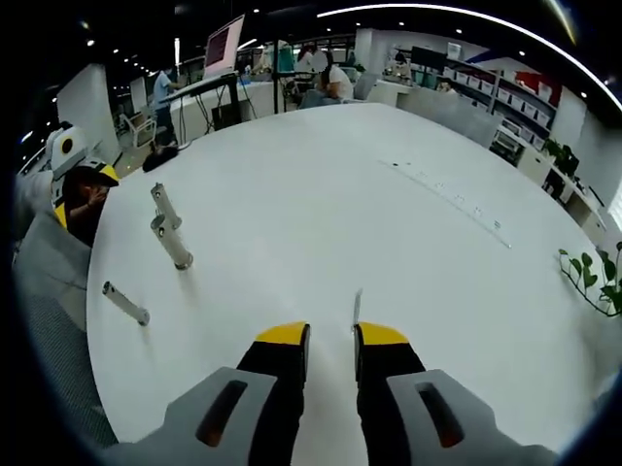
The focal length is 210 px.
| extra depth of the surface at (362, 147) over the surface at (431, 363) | 28.1 cm |
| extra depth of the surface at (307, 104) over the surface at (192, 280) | 160.2 cm |
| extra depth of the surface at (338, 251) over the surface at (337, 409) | 10.4 cm |
